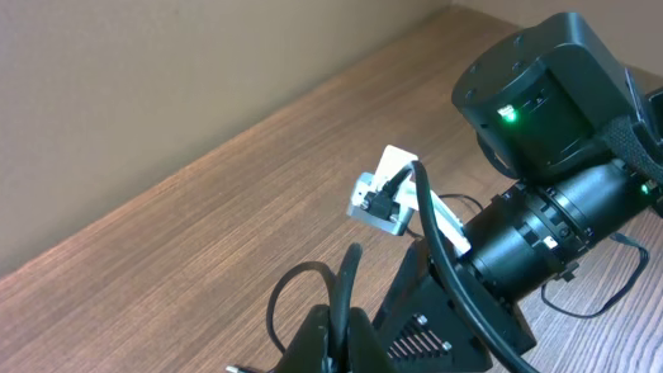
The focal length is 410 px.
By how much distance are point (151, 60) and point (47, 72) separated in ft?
0.354

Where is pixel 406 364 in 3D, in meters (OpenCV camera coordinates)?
(0.047, 0.111, 0.255)

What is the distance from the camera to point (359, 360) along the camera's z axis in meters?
0.067

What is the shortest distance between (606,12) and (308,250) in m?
0.740

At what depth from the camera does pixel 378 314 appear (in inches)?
11.73

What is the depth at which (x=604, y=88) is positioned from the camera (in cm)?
18.3

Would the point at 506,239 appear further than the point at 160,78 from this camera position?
No

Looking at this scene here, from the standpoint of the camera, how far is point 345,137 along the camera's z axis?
63.0 centimetres

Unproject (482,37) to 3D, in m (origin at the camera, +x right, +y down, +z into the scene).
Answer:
(0.316, -0.312, 0.846)

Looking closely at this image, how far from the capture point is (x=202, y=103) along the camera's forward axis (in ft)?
1.869

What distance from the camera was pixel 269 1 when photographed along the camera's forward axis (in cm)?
56.3

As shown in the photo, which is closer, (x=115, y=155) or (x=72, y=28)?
(x=72, y=28)

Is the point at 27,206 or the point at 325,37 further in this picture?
the point at 325,37

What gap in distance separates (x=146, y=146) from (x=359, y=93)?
352 mm

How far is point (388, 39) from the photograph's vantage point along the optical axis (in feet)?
2.729

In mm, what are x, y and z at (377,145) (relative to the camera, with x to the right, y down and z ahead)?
(69, -62, 619)

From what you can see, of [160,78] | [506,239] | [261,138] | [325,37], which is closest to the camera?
[506,239]

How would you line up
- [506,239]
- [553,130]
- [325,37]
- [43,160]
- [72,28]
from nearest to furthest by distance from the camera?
[553,130]
[506,239]
[72,28]
[43,160]
[325,37]

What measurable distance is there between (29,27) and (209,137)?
10.44 inches

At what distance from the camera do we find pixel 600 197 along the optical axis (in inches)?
8.25

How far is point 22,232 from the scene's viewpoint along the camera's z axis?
0.472 m

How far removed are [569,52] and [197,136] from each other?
1.678 feet

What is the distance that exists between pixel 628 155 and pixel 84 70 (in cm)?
47.8
